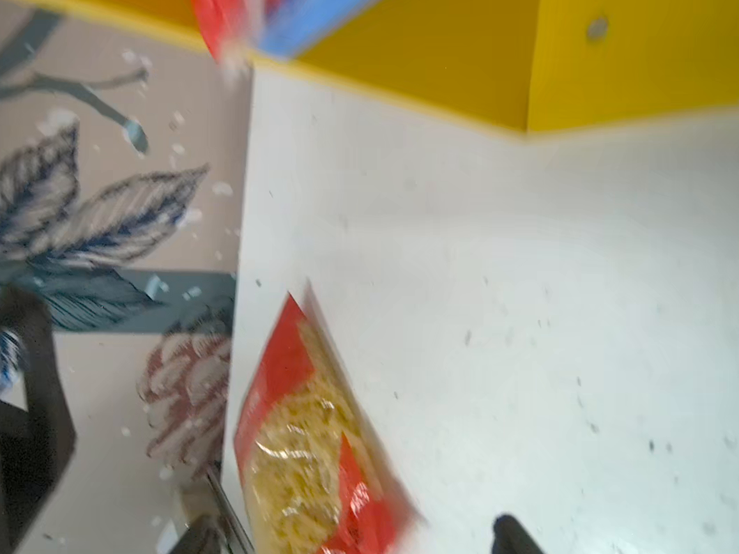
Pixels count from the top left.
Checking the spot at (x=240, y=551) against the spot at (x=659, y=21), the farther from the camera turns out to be the spot at (x=240, y=551).
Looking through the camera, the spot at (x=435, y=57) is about 19 centimeters away.
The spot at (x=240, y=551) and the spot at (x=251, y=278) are 30 centimeters apart.
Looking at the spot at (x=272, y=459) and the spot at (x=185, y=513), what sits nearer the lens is the spot at (x=272, y=459).
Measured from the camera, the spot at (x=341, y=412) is 35 centimeters away.
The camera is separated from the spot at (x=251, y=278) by 58 centimeters.
